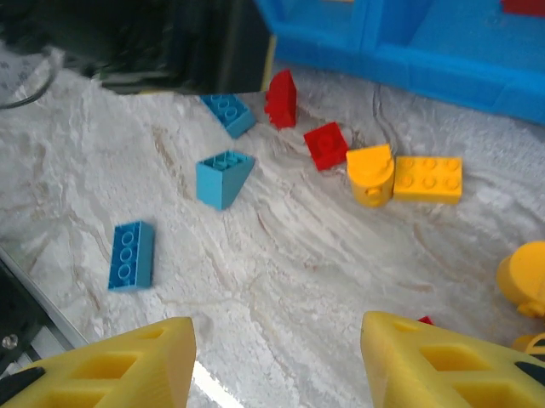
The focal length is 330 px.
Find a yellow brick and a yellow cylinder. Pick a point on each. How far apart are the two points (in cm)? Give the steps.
Yellow brick: pixel (424, 178), depth ≈ 25.2 cm
Yellow cylinder: pixel (371, 166), depth ≈ 24.1 cm
Gap across the image ≈ 4.4 cm
Depth gap = 25.2 − 24.1 = 1.1 cm
Distance = √(gap across the image² + depth gap²) = √(4.4² + 1.1²) = 4.5 cm
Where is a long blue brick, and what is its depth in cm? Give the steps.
Position in the image: (131, 267)
Opposite edges: (129, 290), (135, 222)
Size in the image = √((135 − 129)² + (290 − 222)²) = 68 px
Real size ≈ 6.5 cm
Depth = focal length × real size ÷ size in the image = 330 × 6.5 ÷ 68 = 31.5 cm
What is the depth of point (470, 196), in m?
0.258
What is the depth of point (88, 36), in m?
0.147
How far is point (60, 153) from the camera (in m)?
0.432
